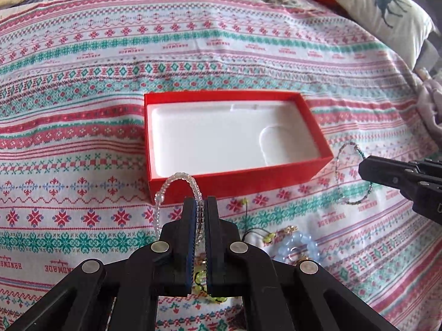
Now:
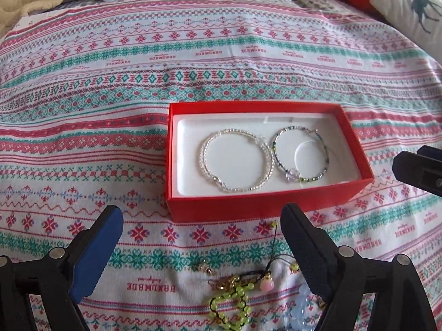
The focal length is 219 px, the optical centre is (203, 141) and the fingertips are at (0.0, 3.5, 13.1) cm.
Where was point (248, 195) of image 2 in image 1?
[221, 174]
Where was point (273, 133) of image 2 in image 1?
[239, 119]
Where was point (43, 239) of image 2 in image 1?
[30, 232]
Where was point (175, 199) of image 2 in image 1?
[155, 180]
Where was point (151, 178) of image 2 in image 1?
[129, 165]
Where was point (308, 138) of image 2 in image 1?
[272, 123]
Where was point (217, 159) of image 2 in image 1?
[189, 143]
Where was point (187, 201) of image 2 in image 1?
[165, 182]
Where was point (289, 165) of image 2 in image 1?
[255, 147]
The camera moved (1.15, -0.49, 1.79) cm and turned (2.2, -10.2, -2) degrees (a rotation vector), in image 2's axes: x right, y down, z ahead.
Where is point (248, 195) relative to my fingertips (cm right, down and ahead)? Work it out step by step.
Match in image 1: (221, 174)
Lens distortion: too large to triangulate
Depth ≈ 14.5 cm
Right of the camera ≈ 3.1 cm
Down from the camera ≈ 3.7 cm
From the fingertips = (right, down, depth) − fingertips = (3.1, 3.7, 14.5) − (0.0, 3.5, 13.1) = (3.1, 0.2, 1.4) cm
Between the fingers? maybe
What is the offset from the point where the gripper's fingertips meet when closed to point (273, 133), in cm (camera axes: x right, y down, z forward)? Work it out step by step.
Match in image 1: (239, 119)
Lens distortion: small
Corrected for the turn = (239, 119) rotated by (-2.2, 10.2, 2) degrees = (281, 129)
Disparity in x = 281 − 273 = 8 px, too small to triangulate
Depth ≈ 20.2 cm
Right of the camera ≈ 6.7 cm
Down from the camera ≈ -0.8 cm
From the fingertips = (right, down, depth) − fingertips = (6.7, -0.8, 20.2) − (0.0, 3.5, 13.1) = (6.7, -4.3, 7.1) cm
Between the fingers? no
